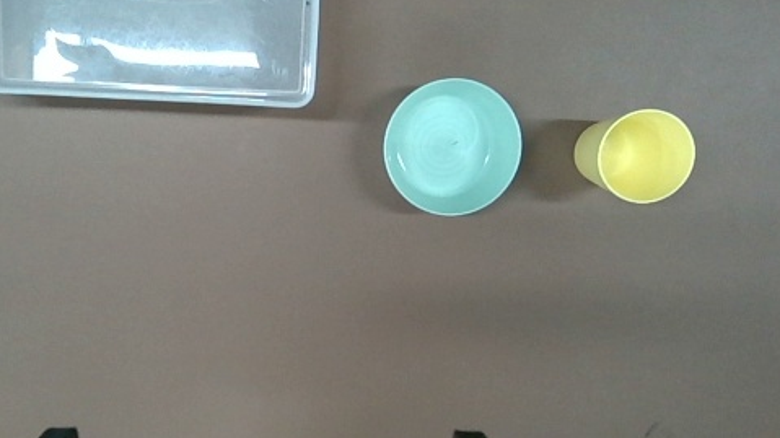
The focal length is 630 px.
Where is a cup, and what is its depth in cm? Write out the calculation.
Location: (645, 155)
Edge pixels: (623, 116), (650, 203)
Size in the image = √((650 − 623)² + (203 − 116)²) = 91 px
True size ≈ 8.0 cm
Distance = focal length × true size ÷ size in the image = 630 × 8.0 ÷ 91 = 55.4 cm
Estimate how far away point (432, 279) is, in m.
0.613
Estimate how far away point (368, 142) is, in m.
0.595
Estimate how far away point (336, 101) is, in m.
0.590
